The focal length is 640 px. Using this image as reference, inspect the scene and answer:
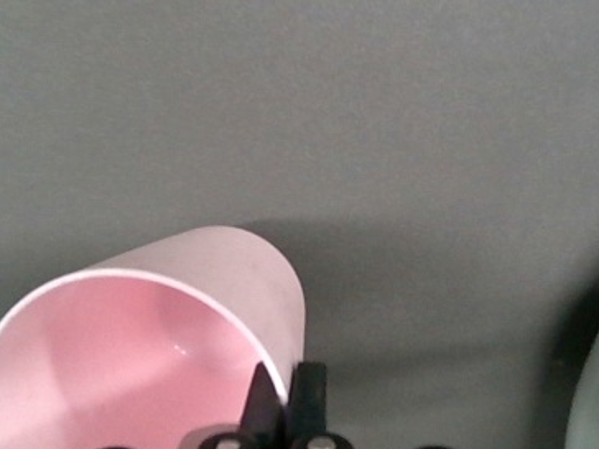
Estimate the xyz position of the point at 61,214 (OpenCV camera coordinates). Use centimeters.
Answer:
(-8.6, -0.4, 23.3)

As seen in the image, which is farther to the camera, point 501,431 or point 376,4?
point 501,431

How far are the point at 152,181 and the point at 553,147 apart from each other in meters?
0.15

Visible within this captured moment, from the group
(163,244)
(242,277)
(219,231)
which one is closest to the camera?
(242,277)

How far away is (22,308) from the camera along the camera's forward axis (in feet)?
0.48

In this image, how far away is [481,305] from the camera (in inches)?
9.74

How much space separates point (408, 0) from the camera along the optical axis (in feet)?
0.73

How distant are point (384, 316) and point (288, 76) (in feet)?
0.32

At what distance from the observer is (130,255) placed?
0.555 ft

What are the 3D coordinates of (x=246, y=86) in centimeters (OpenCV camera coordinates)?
(-1.9, -5.0, 22.6)

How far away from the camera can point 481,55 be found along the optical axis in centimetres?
22.7

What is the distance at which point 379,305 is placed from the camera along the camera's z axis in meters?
0.24

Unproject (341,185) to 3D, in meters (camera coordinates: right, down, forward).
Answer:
(0.016, -0.015, 0.235)

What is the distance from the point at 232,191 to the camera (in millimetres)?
234

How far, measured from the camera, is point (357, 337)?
0.25 meters

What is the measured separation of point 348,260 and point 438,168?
0.159 feet

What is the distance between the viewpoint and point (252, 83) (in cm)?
22.6

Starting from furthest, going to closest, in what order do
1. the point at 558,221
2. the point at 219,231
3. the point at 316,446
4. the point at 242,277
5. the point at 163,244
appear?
1. the point at 558,221
2. the point at 219,231
3. the point at 163,244
4. the point at 242,277
5. the point at 316,446

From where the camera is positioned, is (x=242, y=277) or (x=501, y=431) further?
(x=501, y=431)

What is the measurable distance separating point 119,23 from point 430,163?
122 millimetres

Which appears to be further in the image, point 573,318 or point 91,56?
point 573,318

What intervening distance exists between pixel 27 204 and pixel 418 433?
0.17 m

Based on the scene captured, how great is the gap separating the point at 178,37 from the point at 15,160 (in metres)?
0.07
